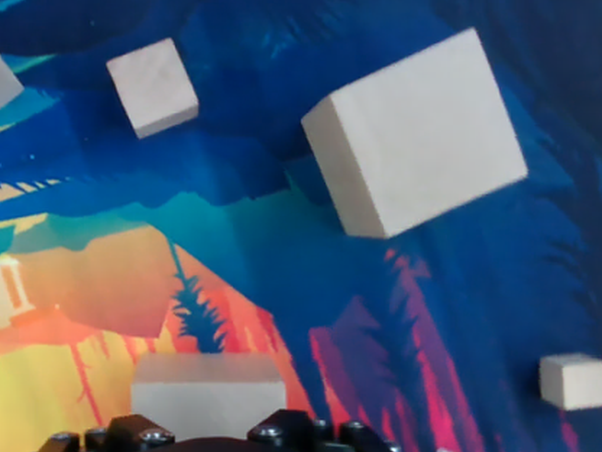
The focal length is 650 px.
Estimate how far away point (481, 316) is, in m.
0.310
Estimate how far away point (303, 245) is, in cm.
30.5
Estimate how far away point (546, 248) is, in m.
0.310
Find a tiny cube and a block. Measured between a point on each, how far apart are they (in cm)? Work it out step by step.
Tiny cube: at (157, 93), depth ≈ 27.0 cm
Block: at (410, 135), depth ≈ 24.4 cm
Offset across the image ≈ 9.9 cm
Depth offset = 27.0 - 24.4 = 2.6 cm
Total distance = √(offset across the image² + depth offset²) = √(9.9² + 2.6²) = 10.2 cm
